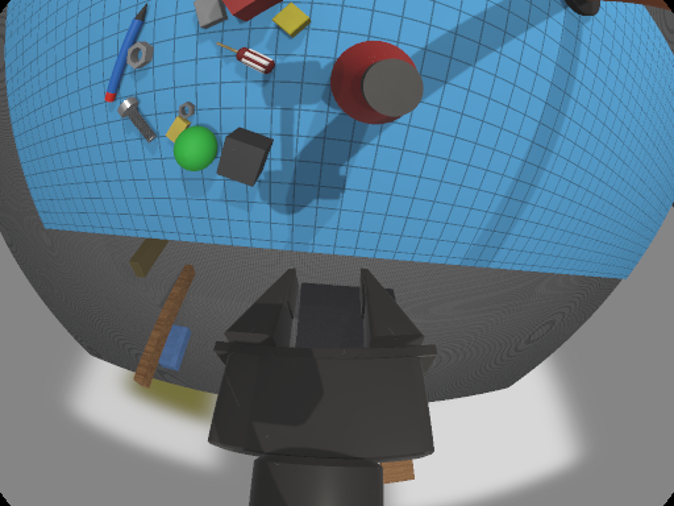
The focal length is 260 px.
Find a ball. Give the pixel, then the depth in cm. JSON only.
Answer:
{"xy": [195, 148], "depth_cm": 24.0}

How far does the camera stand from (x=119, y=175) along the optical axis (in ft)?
0.975

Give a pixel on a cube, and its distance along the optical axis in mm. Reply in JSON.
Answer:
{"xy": [244, 156], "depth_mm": 256}

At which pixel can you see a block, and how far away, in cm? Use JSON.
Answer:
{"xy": [291, 20], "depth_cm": 17.9}

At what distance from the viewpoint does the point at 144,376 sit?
1.000m

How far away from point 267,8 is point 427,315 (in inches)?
89.09

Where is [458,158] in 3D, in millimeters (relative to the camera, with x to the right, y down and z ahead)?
(165, -128, 306)

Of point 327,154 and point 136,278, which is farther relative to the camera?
point 136,278

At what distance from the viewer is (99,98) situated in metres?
0.211

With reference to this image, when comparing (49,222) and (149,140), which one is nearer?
(149,140)

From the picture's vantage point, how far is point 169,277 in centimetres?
176.5

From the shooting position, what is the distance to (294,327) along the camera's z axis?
2172mm

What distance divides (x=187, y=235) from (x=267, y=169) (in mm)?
189

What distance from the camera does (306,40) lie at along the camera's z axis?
0.213m

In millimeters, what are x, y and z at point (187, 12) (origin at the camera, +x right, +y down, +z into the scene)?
(-175, -282, 169)

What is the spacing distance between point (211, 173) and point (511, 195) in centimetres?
45.3

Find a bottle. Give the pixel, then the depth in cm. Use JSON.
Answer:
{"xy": [379, 83], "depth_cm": 10.3}

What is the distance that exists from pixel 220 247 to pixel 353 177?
148.3 centimetres

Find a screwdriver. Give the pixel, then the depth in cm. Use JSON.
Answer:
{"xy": [253, 58], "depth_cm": 20.9}

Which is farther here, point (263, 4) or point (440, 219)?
point (440, 219)

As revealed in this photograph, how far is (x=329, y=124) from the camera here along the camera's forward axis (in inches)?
11.06

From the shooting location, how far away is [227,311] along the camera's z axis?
2033mm

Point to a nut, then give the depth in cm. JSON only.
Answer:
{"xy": [183, 112], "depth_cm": 25.0}
